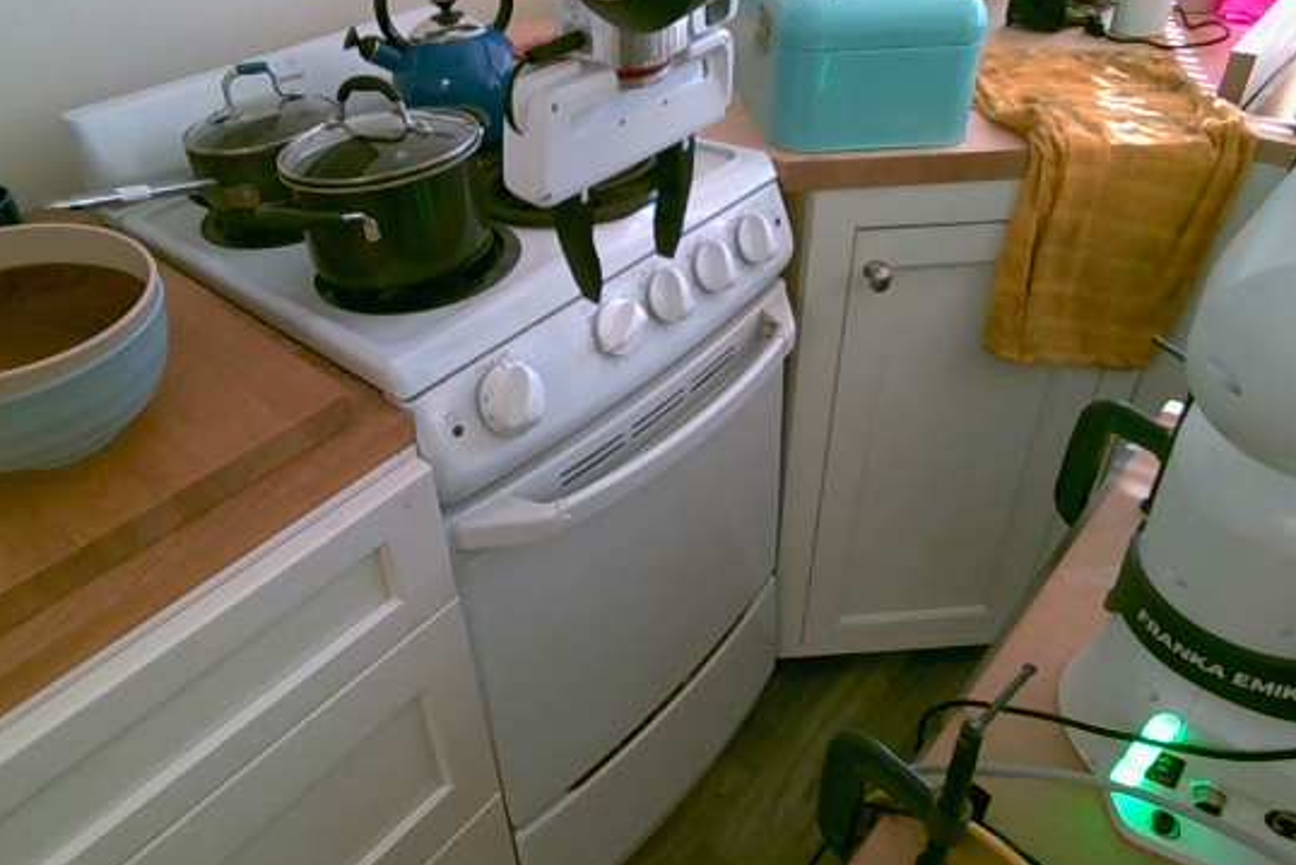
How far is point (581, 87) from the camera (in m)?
0.592
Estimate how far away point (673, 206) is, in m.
0.719
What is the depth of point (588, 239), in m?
0.663
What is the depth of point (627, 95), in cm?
62.8
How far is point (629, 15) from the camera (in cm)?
46.6
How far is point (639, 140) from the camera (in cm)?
64.9
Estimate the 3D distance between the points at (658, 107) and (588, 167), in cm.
7.2
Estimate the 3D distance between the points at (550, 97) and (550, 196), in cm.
6.3
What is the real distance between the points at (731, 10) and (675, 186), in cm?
12.9
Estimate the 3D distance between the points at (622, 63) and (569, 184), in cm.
8.2
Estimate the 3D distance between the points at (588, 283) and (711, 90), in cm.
16.4
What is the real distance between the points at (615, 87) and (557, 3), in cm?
6.3
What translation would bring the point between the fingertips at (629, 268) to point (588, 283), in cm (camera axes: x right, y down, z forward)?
-3.2, 1.4, -3.9
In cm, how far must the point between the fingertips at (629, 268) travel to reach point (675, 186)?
7.0
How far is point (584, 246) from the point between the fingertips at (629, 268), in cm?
7.3
